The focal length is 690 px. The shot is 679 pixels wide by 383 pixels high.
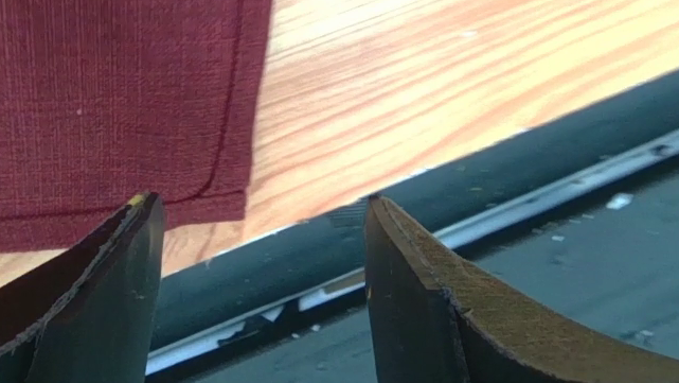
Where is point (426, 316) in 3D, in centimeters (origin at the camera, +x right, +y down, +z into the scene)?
(1.1, 1.6, 9.6)

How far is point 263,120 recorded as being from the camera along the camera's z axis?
18.9 cm

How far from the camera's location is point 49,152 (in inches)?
6.78

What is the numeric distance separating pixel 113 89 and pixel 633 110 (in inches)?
6.76

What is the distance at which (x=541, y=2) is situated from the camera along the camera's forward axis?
201 mm

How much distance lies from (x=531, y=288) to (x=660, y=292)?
56mm

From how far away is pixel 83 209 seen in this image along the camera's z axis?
18.3cm

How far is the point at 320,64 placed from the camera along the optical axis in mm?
186

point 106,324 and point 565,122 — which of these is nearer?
point 106,324

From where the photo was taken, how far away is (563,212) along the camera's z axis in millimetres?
245

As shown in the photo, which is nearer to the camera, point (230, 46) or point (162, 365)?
point (230, 46)

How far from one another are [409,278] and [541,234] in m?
0.15

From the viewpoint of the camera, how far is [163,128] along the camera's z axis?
0.590ft

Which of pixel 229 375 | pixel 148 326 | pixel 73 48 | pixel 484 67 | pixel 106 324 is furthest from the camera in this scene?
pixel 229 375

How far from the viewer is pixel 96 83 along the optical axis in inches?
6.60

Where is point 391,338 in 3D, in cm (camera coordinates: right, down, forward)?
(0.8, 2.5, 12.1)

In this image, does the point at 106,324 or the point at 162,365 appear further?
the point at 162,365

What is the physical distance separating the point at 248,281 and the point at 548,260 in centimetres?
10.5

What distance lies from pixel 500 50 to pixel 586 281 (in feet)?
0.33

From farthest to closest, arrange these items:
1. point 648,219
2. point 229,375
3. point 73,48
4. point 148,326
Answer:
1. point 648,219
2. point 229,375
3. point 73,48
4. point 148,326

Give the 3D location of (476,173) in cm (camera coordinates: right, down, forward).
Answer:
(4.3, -0.6, 22.5)

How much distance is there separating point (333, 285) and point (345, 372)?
1.33 inches

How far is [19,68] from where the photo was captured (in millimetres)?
159
